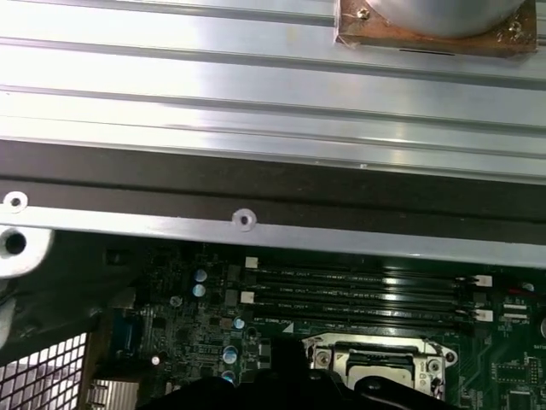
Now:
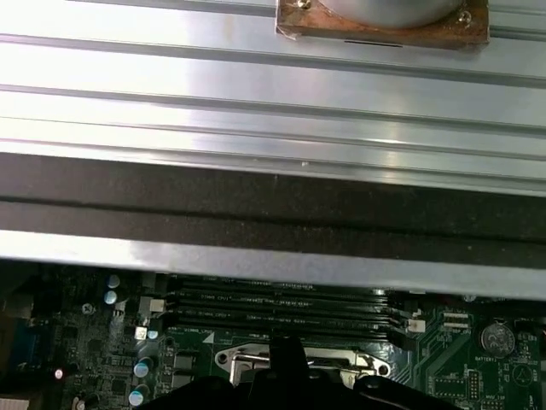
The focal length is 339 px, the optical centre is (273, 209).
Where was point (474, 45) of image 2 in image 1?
[523, 54]
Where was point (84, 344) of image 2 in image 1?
[172, 334]
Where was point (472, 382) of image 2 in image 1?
[532, 368]
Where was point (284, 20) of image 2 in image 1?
[345, 30]
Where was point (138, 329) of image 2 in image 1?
[224, 319]
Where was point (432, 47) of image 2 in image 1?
[481, 55]
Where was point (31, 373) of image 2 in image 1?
[126, 360]
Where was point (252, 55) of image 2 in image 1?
[313, 63]
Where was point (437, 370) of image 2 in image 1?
[499, 357]
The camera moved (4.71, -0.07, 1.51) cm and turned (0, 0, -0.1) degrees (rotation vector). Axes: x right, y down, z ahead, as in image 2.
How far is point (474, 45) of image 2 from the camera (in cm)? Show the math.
In image 1: (523, 54)
Lens distortion: small
With the camera's turn undone = (523, 54) rotated by (0, 0, 0.1) degrees = (523, 54)
Parallax in x = 523 - 474 = 49 px
Pixels from centre = 523 - 273 = 250 px
Depth = (focal length × move right - pixels from centre × move ahead) / parallax = (339 × 4.71 - 250 × 1.51) / 49 = (1596.69 - 377.5) / 49 = 1219.19 / 49 = 24.9 cm
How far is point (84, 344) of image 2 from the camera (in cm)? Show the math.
In image 1: (172, 334)
Lens distortion: small
With the camera's turn undone = (172, 334) rotated by (0, 0, 0.1) degrees = (172, 334)
Parallax in x = 172 - 84 = 88 px
Pixels from centre = 172 - 273 = -101 px
Depth = (focal length × move right - pixels from centre × move ahead) / parallax = (339 × 4.71 - (-101) × 1.51) / 88 = (1596.69 - (-152.51)) / 88 = 1749.2 / 88 = 19.9 cm
